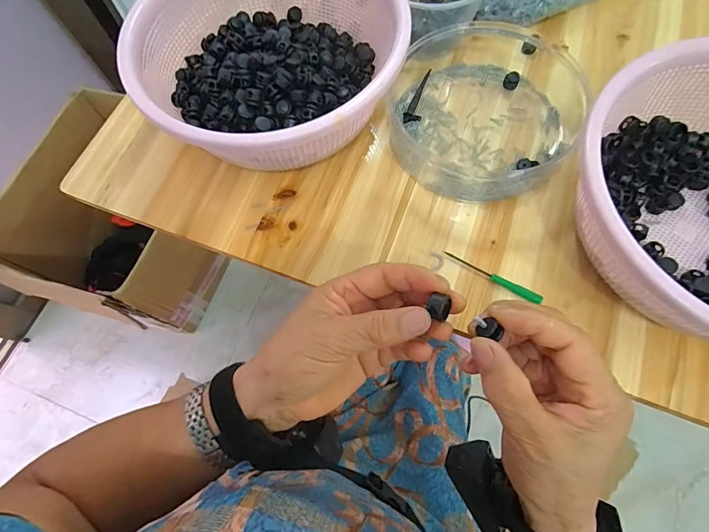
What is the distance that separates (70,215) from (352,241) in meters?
1.06

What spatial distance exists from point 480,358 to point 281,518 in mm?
142

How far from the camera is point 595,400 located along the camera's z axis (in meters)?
0.20

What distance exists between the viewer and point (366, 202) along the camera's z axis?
41.6cm

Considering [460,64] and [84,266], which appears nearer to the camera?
[460,64]

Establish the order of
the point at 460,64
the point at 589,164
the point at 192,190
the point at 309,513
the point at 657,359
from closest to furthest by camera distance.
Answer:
the point at 309,513, the point at 589,164, the point at 657,359, the point at 192,190, the point at 460,64

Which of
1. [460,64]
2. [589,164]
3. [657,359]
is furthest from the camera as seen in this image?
[460,64]

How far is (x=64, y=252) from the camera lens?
1.10 m

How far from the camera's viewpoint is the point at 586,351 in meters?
0.20

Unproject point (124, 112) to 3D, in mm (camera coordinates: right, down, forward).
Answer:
(-284, -189, 476)

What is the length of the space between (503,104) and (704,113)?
202 millimetres

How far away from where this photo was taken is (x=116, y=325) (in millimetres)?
1195

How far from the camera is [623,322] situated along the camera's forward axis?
1.165 feet

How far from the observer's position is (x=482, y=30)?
0.49 m

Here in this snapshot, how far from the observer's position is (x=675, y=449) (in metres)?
1.01

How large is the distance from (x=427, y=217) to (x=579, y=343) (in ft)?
0.74

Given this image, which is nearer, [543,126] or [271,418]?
[271,418]

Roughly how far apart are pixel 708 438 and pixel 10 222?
6.050 feet

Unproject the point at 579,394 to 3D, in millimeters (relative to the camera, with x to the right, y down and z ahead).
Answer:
(117, 67, 201)

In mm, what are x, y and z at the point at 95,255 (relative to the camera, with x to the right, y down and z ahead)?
(-805, -32, 1196)

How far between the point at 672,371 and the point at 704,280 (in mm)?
85

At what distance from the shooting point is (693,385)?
1.101 ft

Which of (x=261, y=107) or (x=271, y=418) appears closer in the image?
(x=271, y=418)
